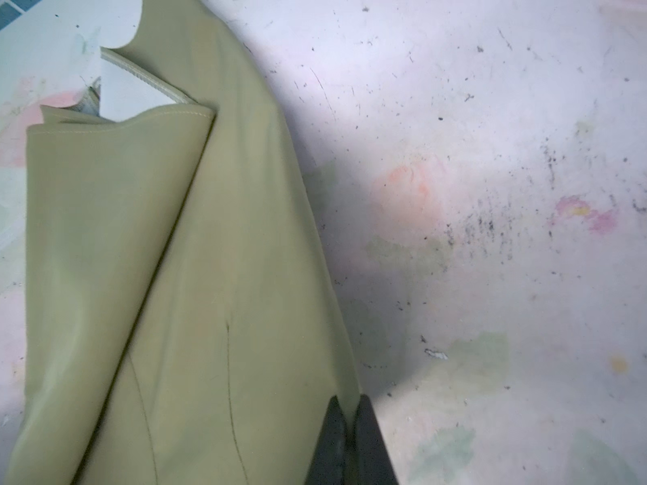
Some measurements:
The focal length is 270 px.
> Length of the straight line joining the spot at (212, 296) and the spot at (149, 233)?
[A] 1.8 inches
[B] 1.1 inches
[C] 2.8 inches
C
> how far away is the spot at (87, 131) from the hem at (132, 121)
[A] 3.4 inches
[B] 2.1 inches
B
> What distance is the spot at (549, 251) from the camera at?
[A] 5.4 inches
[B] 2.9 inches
A
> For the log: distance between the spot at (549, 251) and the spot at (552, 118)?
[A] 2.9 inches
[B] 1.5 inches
A
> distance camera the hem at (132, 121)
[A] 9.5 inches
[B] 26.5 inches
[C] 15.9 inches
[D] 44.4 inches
A
